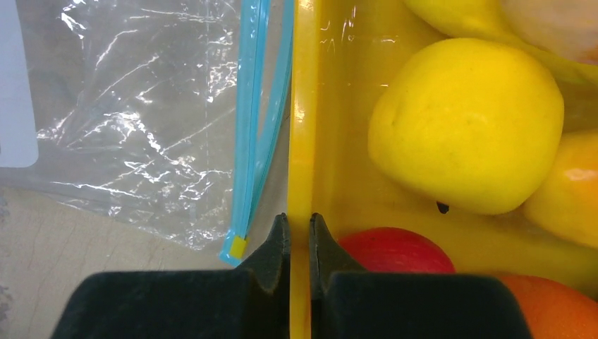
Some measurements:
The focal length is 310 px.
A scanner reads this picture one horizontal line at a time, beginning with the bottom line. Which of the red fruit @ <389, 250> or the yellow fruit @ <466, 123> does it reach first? The red fruit.
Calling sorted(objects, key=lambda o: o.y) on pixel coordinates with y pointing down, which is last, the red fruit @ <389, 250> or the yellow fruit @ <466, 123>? The red fruit.
